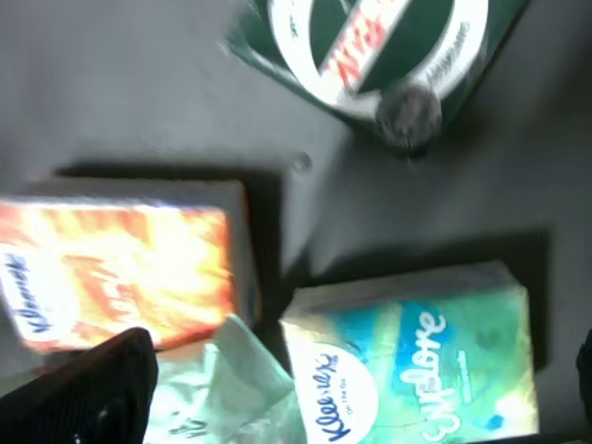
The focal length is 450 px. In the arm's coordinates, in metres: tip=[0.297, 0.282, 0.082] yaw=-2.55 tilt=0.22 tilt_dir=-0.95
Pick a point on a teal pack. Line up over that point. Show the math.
Teal pack: at (409, 344)
Going straight down, the gripper lands at: (361, 247)
Gap right in the picture ≈ 0.015 m
Gap up in the picture ≈ -0.019 m
Picture right, in the arm's axes = (cos(yaw), sin(yaw)) = (cos(-2.55), sin(-2.55)) = (-0.830, -0.558)
Picture up, in the arm's axes = (-sin(yaw), cos(yaw)) = (0.558, -0.830)
Move = gap right × picture right + gap up × picture up = 0.015 × (-0.830, -0.558) + (-0.019) × (0.558, -0.830) = (-0.023, 0.007) m
New position = tip + move = (0.297, 0.282) + (-0.023, 0.007) = (0.274, 0.289) m
Distance to move = √((-0.023)² + 0.007²) = 0.024 m
Lined up to begin with (within 0.02 m)? 0.024 ≥ 0.02, so no
